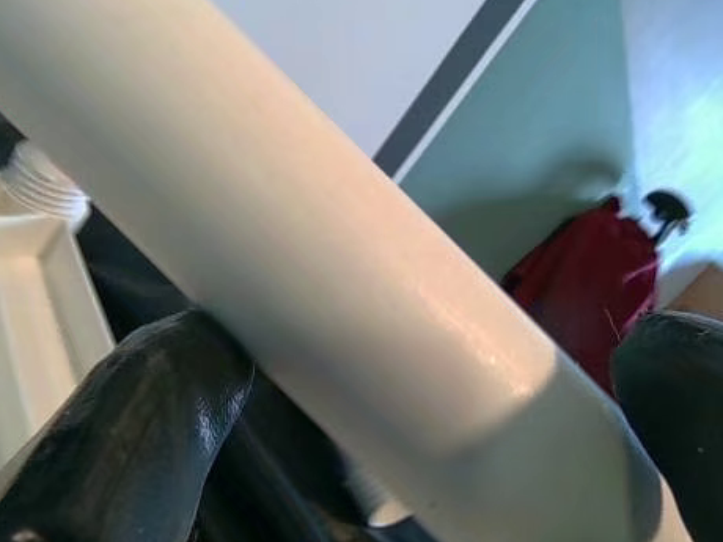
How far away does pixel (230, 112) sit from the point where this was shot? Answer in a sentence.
I'd estimate 8.6 centimeters.
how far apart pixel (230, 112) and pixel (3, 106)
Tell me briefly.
About 3.5 centimeters, straight-line.
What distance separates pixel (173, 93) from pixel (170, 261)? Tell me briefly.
Close to 2.3 centimeters.
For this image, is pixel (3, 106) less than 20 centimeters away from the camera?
yes
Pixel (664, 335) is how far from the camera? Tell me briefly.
Looks like 8.2 centimeters.
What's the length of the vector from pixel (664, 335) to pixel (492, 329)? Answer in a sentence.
I get 2.2 centimeters.
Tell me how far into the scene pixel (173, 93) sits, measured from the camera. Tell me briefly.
Somewhere near 8.6 centimeters.
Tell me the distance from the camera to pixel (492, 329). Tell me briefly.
Maybe 8.6 centimeters.
